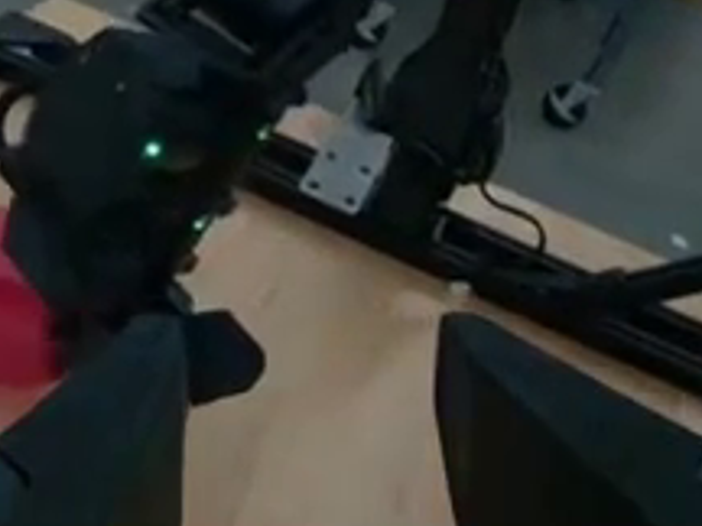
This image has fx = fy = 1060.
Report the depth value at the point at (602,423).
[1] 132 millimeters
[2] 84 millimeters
2
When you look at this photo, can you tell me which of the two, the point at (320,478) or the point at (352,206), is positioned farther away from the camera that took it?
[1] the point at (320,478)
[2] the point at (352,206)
2
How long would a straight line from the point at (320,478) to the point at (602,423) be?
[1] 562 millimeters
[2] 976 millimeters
1
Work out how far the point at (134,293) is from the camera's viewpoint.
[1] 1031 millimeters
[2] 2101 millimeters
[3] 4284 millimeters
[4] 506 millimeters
4
